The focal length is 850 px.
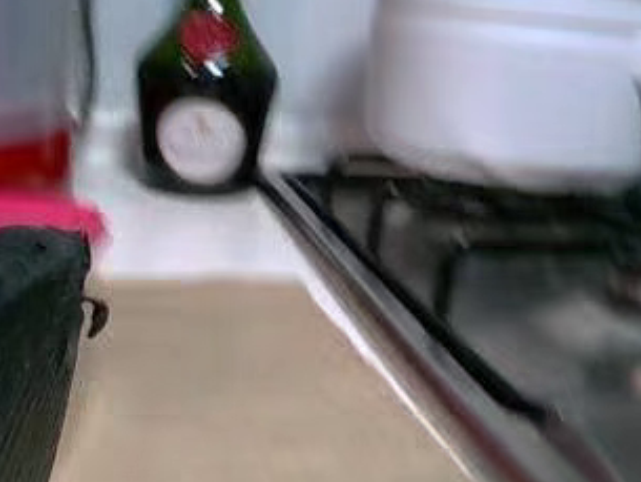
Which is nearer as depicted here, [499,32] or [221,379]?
[221,379]

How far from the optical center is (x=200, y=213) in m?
0.54

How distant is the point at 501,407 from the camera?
29.0 cm

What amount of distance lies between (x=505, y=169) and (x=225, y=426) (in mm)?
262

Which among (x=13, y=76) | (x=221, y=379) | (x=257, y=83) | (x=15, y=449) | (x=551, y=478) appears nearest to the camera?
(x=15, y=449)

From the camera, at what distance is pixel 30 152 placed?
46.1cm

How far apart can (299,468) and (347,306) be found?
0.15 metres

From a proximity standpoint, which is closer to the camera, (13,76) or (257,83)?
(13,76)

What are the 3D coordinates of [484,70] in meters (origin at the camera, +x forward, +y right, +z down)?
(0.471, 0.092, -0.096)

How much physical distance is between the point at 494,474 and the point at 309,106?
454 mm

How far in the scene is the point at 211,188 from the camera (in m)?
0.57

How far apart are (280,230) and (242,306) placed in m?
0.14

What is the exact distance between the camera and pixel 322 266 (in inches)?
17.71

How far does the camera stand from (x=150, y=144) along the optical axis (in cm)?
56.5

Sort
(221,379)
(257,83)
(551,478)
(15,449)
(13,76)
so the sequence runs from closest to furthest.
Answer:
(15,449), (551,478), (221,379), (13,76), (257,83)

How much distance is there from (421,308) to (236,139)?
0.24 metres

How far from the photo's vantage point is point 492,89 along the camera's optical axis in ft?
1.54

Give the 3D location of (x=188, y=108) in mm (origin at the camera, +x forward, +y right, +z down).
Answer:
(550, -87, -87)

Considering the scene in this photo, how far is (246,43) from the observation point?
0.56 metres

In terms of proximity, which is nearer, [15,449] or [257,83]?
[15,449]

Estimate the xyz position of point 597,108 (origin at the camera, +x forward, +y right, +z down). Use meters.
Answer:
(0.475, 0.156, -0.075)

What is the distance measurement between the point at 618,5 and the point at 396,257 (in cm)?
18.9

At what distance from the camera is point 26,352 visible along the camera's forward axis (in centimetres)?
7.9
